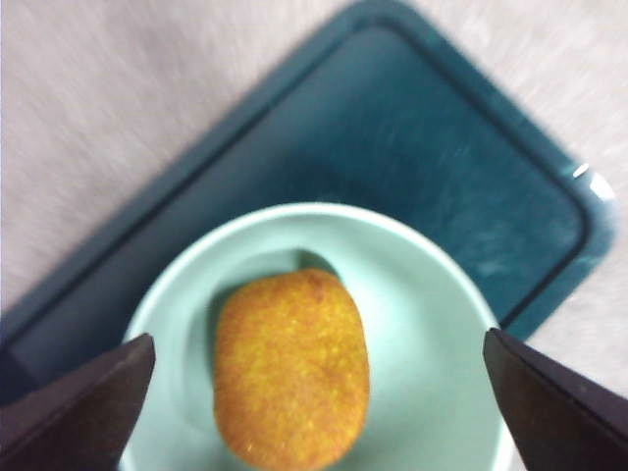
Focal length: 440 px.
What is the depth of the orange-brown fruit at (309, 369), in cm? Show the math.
Real size ≈ 5.4 cm
Edges: (213, 369), (368, 369)
Size in pixels = 368 - 213 = 155 px
Depth = focal length · real size / size in pixels = 440 · 5.4 / 155 = 15.3 cm
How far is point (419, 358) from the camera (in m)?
0.175
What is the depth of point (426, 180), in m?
0.206
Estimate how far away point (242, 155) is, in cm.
20.6
